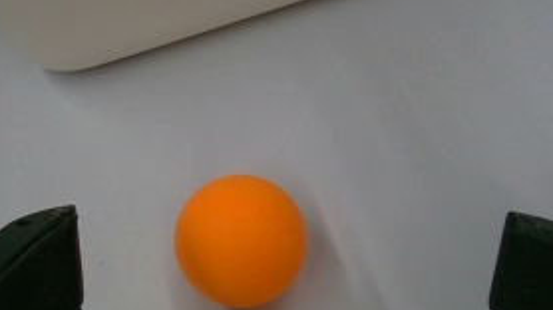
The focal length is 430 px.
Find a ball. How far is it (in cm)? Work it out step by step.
Location: (243, 239)
Opposite edges: (241, 175), (241, 309)
Apparent span = 309 - 175 = 134 px
True span ≈ 3.9 cm
Depth = focal length · true span / apparent span = 430 · 3.9 / 134 = 12.5 cm
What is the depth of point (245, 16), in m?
0.193
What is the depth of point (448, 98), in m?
0.172
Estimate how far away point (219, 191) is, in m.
0.125
